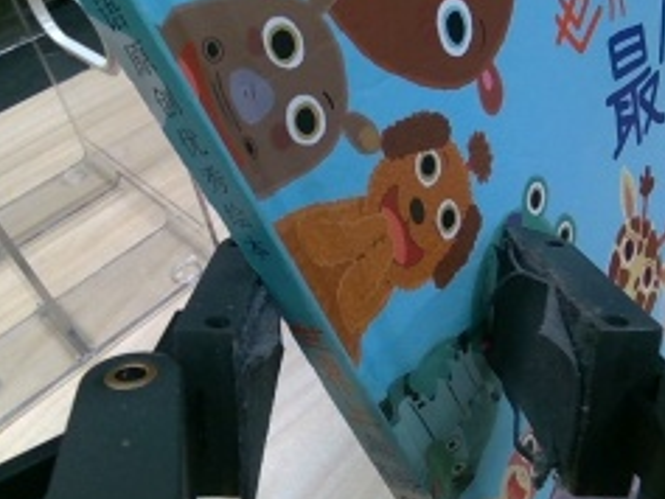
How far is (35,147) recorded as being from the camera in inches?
16.28

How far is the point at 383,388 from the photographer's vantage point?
8.7 centimetres

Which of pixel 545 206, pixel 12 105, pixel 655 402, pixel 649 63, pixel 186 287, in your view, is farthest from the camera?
pixel 12 105

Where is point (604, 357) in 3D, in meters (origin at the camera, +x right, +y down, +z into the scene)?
(0.032, 0.013, 0.072)

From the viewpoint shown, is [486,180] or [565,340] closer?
[565,340]

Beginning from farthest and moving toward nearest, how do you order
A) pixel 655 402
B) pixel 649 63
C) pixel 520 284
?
pixel 649 63 → pixel 520 284 → pixel 655 402

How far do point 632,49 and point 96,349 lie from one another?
0.821ft

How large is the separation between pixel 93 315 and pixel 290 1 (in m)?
0.26

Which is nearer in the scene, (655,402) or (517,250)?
(655,402)

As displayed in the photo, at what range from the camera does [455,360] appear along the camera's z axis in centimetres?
9.6

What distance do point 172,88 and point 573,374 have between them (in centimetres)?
5.9

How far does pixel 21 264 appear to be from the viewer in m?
0.25

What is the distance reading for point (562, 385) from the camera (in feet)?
0.26

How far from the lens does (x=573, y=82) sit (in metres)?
0.12

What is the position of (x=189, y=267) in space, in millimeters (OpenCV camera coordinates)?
(-74, 9, 316)

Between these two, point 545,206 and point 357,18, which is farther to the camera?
point 545,206

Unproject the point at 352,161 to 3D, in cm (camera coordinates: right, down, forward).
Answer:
(0.3, -1.2, 8.1)

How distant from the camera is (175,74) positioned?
6.6 cm

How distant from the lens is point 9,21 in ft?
1.04

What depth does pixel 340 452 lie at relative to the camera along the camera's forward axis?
23.9 centimetres

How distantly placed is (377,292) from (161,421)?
35 mm

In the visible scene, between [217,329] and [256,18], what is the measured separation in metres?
0.04
